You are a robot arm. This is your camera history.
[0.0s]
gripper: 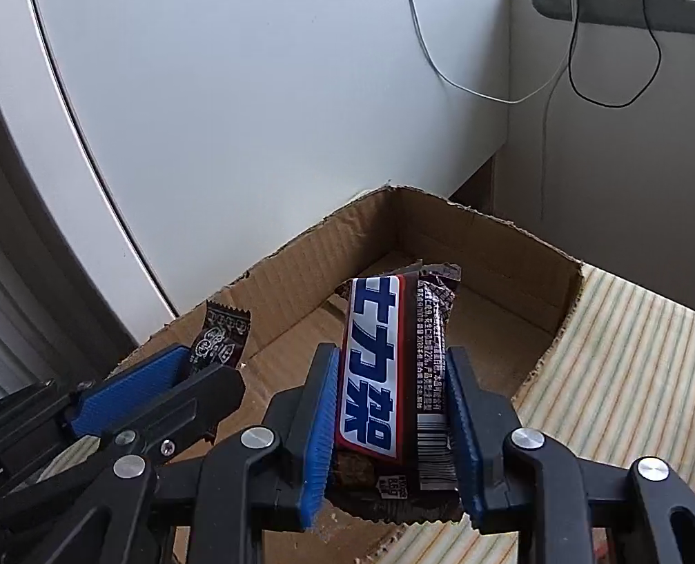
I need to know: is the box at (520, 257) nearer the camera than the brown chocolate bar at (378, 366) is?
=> no
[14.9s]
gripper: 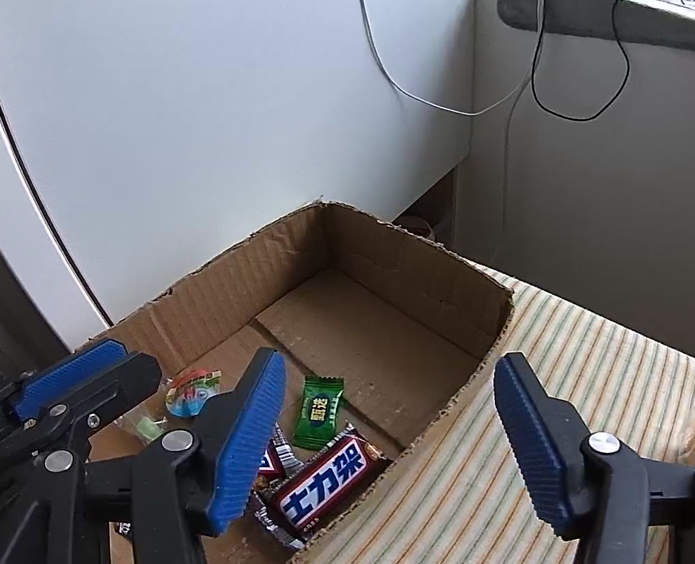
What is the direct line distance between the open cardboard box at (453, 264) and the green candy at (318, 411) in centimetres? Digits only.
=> 11.9
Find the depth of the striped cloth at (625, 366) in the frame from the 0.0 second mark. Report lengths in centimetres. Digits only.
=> 23.5
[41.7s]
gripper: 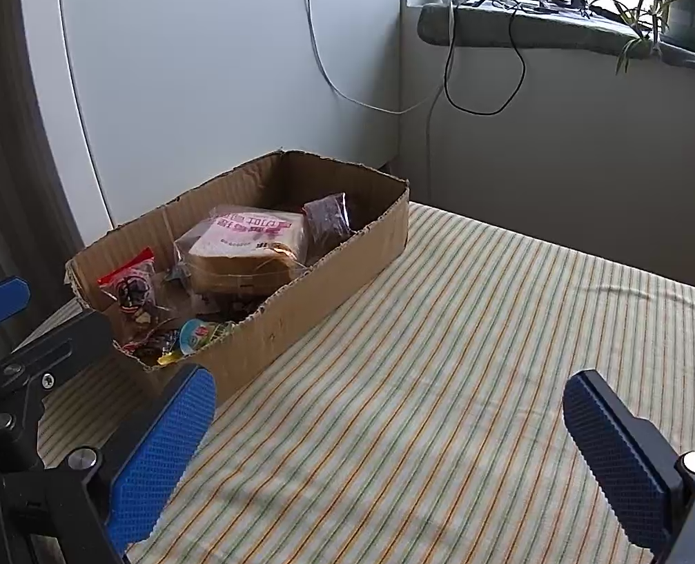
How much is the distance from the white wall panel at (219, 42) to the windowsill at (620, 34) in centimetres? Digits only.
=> 59.7
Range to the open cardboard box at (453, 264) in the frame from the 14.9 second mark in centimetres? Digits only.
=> 24.7
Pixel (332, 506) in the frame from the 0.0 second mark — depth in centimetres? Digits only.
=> 20.8
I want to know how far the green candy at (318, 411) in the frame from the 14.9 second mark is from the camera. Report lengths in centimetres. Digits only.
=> 24.4
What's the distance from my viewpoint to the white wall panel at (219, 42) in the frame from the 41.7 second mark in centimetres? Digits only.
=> 41.1
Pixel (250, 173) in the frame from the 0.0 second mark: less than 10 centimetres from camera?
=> no
